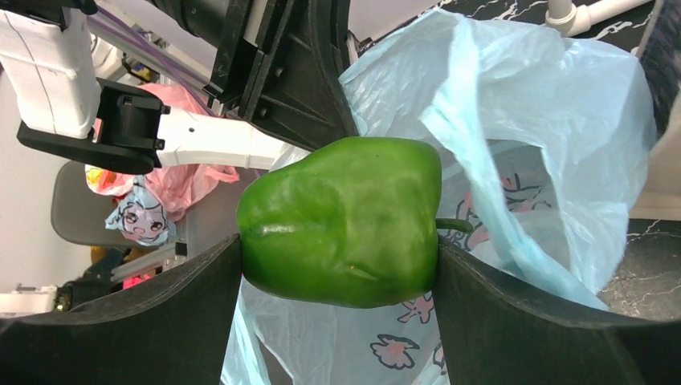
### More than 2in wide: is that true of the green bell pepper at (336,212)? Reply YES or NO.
YES

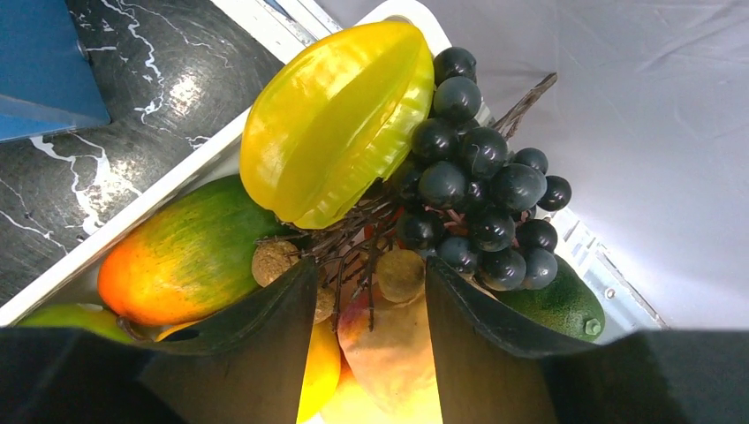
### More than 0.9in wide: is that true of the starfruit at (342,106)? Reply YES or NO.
YES

